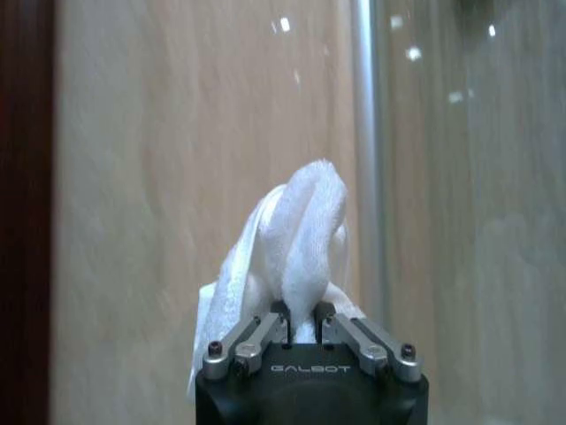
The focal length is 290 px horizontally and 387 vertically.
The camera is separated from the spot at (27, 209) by 24.5 cm.
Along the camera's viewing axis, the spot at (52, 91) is 26.3 cm out.
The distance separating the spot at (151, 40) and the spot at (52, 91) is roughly 11.3 cm.
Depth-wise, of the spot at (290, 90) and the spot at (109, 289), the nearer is the spot at (109, 289).
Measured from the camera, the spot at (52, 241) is 26.2 cm away.
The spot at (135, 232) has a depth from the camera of 31.4 cm.
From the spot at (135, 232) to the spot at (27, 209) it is 9.0 cm.
